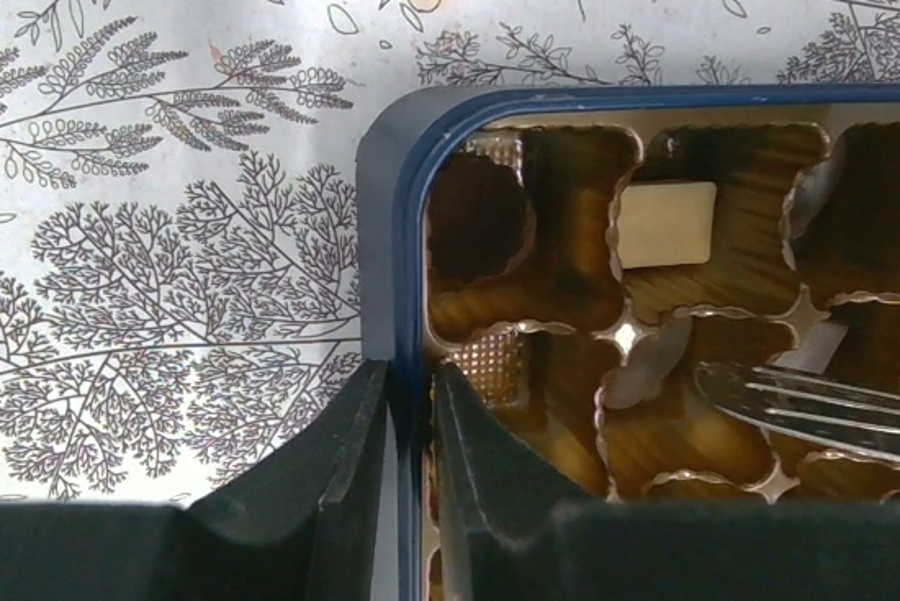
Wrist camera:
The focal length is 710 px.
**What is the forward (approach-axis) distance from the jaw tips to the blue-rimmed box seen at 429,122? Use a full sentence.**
The axial distance from the jaws to the blue-rimmed box seen at 429,122 is 16 millimeters.

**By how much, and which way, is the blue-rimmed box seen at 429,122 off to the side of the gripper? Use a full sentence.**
In the left-right direction, the blue-rimmed box seen at 429,122 is displaced from the claw by 4 millimeters right.

